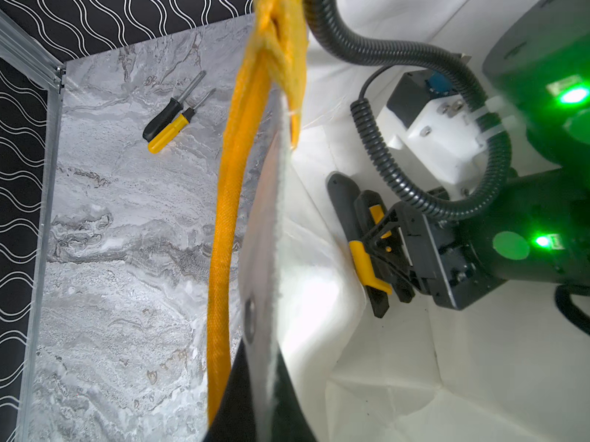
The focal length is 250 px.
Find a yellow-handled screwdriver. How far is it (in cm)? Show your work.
Position in the image: (172, 129)
Edges: (149, 151), (215, 90)
Size in the image = √((215 - 149)² + (151 - 90)²) = 90 px
Actual size ≈ 14.0 cm
Distance = focal length × actual size / size in the image = 250 × 14.0 / 90 = 38.9 cm
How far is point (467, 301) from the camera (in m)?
0.163
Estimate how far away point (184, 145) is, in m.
0.393
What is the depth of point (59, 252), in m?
0.388
